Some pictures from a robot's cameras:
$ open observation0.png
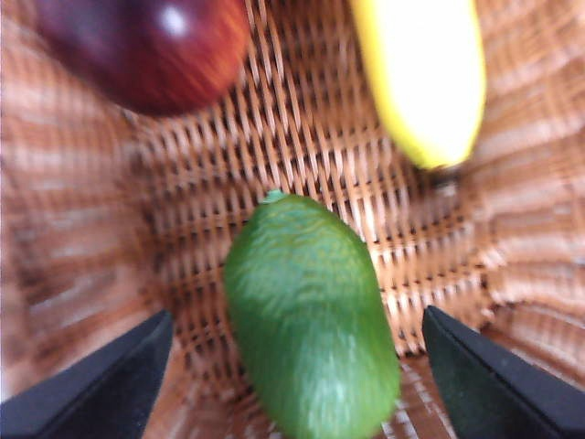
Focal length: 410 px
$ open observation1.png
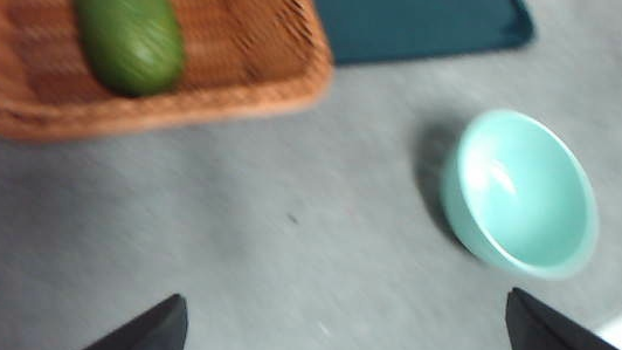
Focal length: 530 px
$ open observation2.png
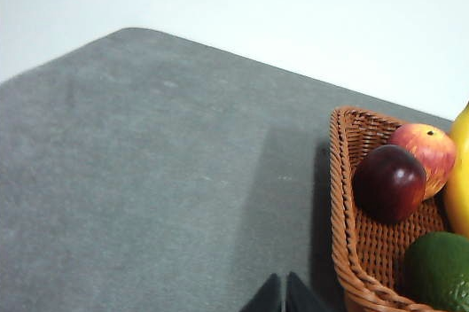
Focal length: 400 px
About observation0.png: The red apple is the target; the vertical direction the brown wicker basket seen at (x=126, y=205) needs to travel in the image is up.
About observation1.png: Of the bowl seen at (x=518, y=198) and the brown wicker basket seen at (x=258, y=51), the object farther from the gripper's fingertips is the bowl.
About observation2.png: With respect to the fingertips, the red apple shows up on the right side of the frame.
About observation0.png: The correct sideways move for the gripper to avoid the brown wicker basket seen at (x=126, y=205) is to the right.
